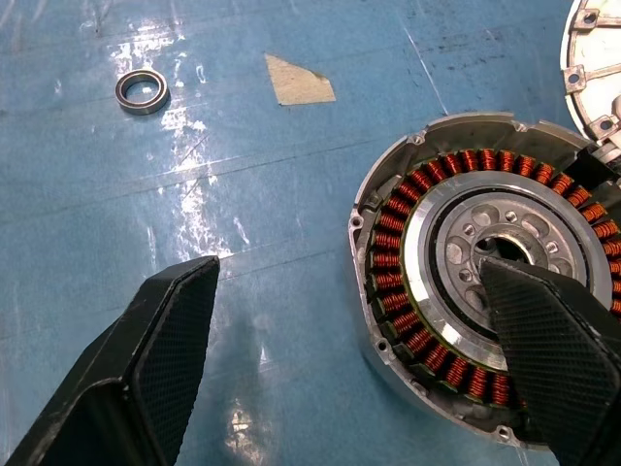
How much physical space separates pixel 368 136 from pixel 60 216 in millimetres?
123

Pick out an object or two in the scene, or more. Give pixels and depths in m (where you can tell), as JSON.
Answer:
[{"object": "small bearing ring", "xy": [141, 91]}, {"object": "pale tape scrap", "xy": [299, 80], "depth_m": 0.167}]

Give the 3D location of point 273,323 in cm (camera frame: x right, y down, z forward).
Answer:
(-1.2, 3.0, 12.9)

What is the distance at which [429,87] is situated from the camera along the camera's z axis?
0.171 m

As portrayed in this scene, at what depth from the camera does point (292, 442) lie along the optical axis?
4.59 inches

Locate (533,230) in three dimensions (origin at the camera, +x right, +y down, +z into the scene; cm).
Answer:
(6.7, -0.2, 11.2)

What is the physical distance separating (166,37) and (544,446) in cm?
20.6

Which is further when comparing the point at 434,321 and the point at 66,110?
the point at 66,110

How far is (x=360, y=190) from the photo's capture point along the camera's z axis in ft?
0.374

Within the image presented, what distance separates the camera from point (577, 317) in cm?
6.7

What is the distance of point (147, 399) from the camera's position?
2.37 inches

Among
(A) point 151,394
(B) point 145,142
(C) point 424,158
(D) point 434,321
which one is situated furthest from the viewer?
(B) point 145,142

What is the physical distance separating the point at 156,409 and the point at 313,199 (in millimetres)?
99

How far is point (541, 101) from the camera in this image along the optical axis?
173 millimetres

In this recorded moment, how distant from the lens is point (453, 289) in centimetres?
10.5

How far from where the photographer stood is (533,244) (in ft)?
0.363

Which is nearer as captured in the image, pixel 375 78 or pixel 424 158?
pixel 424 158

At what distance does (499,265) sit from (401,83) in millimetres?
109
